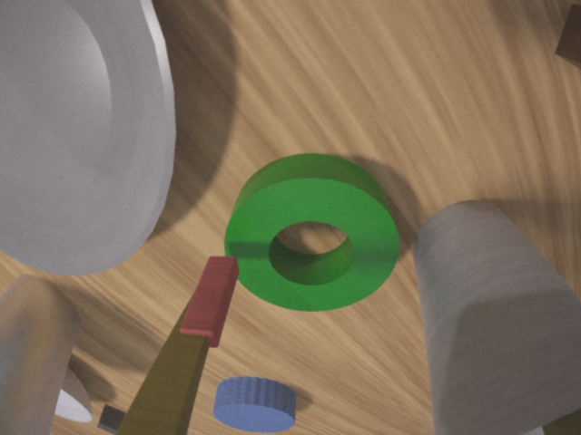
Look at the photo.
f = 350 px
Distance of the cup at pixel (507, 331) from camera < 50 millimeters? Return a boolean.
False
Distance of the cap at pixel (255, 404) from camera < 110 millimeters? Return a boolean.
False
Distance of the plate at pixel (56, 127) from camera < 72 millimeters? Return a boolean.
False
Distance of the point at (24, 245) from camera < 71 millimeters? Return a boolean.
False
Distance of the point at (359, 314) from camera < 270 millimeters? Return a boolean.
True
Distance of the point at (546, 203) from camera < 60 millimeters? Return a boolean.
False
